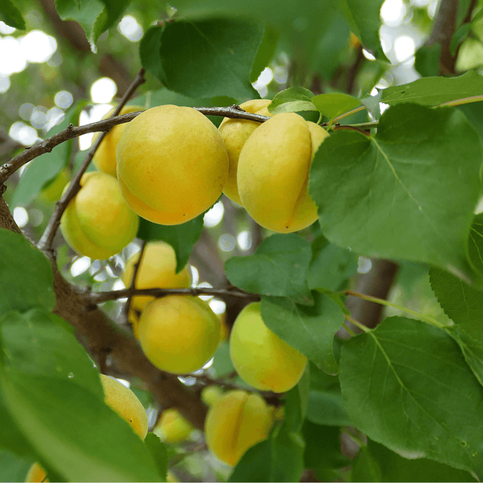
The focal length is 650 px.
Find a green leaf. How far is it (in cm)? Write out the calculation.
Position in the image: (206, 56)
Opposite edges: (141, 56), (254, 57)
Span in pixels = √((254 - 141)² + (57 - 56)²) = 113 px
Real span ≈ 4.7 cm
Distance from the camera = focal length · real span / span in pixels = 650 · 4.7 / 113 = 27.0 cm
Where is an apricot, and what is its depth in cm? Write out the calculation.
Position in the image: (280, 172)
Opposite edges: (273, 230), (286, 112)
Span in pixels = √((286 - 273)² + (230 - 112)²) = 119 px
Real span ≈ 4.3 cm
Distance from the camera = focal length · real span / span in pixels = 650 · 4.3 / 119 = 23.5 cm
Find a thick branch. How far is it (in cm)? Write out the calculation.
Position in the image: (168, 291)
Opposite edges: (90, 295), (259, 295)
Span in pixels = 259 - 90 = 169 px
Real span ≈ 9.0 cm
Distance from the camera = focal length · real span / span in pixels = 650 · 9.0 / 169 = 34.6 cm
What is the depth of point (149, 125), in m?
0.243
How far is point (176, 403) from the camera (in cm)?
42.6
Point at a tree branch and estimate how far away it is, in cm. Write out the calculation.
Position in the image: (81, 171)
Opposite edges: (39, 248), (142, 68)
Span in pixels = √((142 - 39)² + (248 - 68)²) = 207 px
Real span ≈ 10.4 cm
Distance from the camera = focal length · real span / span in pixels = 650 · 10.4 / 207 = 32.7 cm
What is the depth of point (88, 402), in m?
0.185
